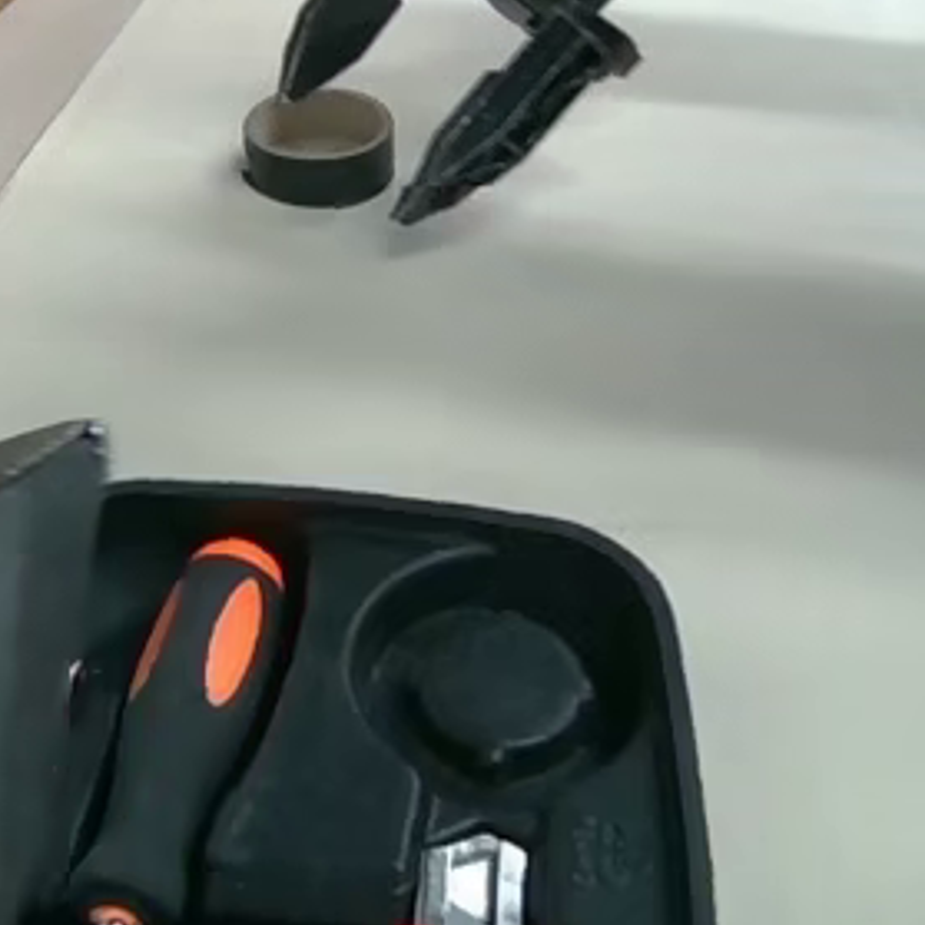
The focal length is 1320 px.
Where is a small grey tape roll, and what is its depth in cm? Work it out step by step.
Pixel: (319, 147)
Endpoints: (246, 149), (392, 149)
Size in pixels = 392 - 246 = 146 px
Real size ≈ 4.5 cm
Depth = focal length × real size / size in pixels = 1320 × 4.5 / 146 = 40.7 cm
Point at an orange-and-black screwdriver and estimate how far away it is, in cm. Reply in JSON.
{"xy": [200, 674], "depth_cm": 24.1}
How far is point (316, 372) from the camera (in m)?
0.35
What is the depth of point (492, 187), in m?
0.42
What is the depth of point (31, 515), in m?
0.09
